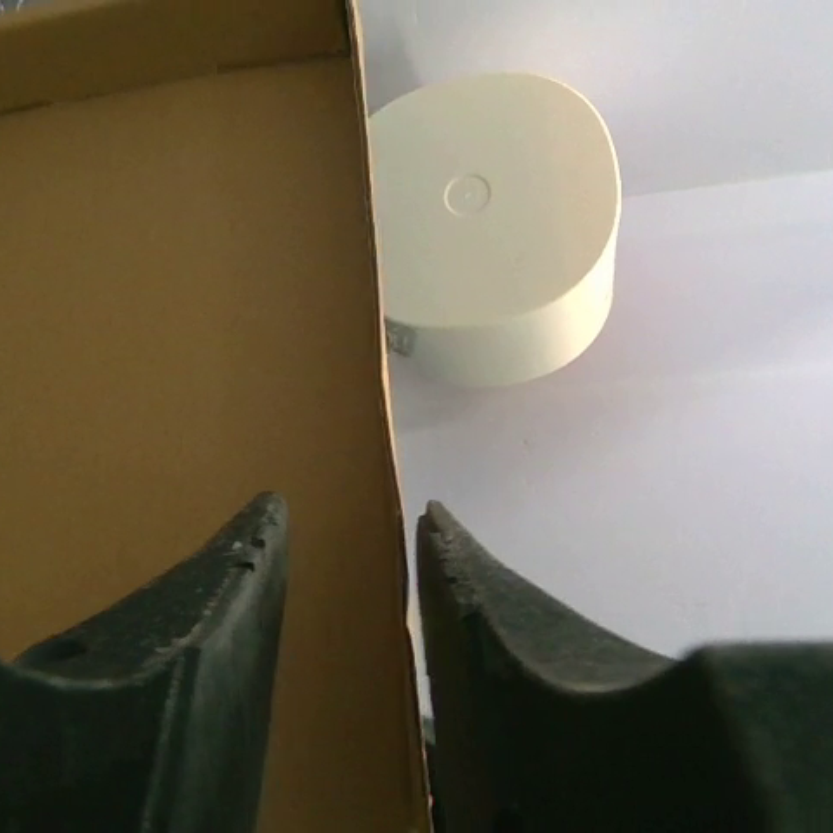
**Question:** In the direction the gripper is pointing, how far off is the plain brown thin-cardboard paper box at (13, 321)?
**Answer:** It's 69 millimetres.

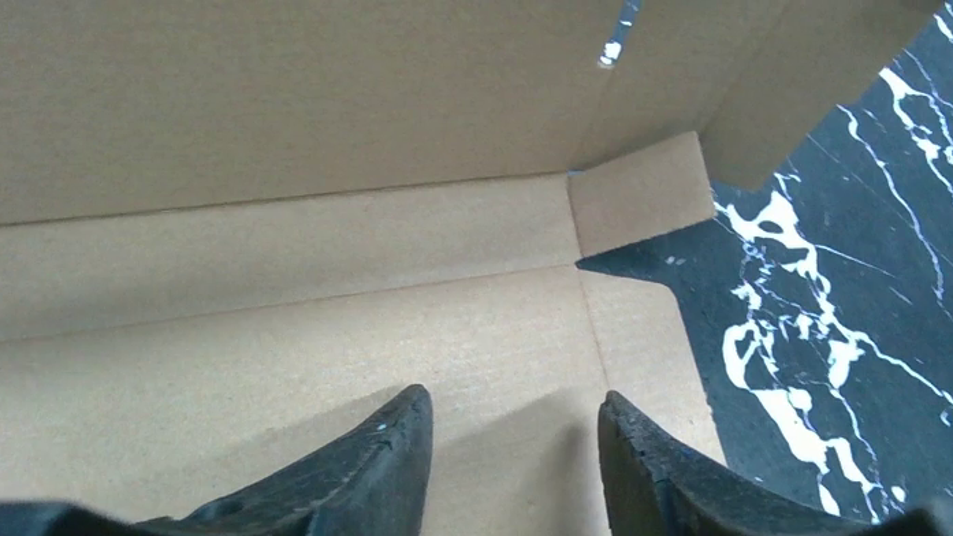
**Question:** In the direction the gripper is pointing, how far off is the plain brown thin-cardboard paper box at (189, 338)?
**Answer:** It's 8 millimetres.

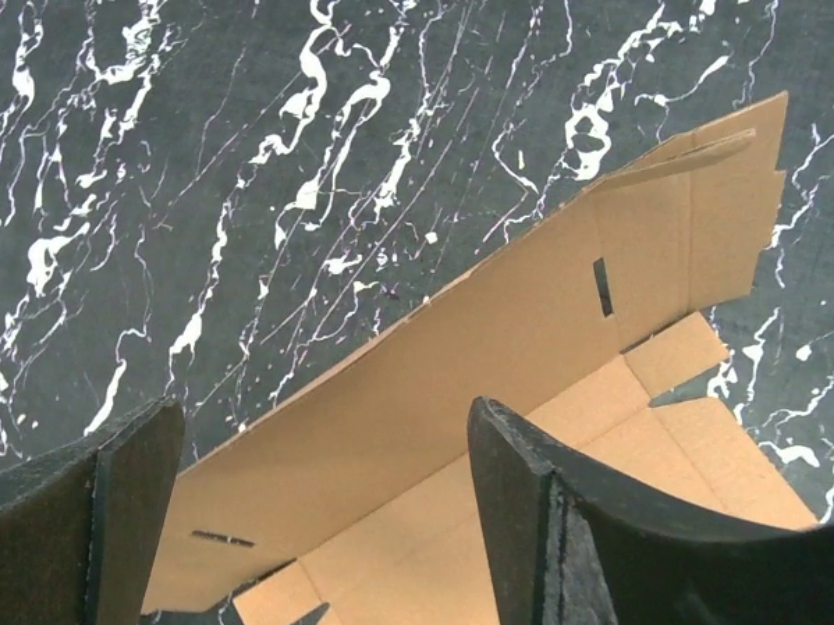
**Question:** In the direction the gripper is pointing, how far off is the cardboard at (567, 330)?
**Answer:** It's 87 millimetres.

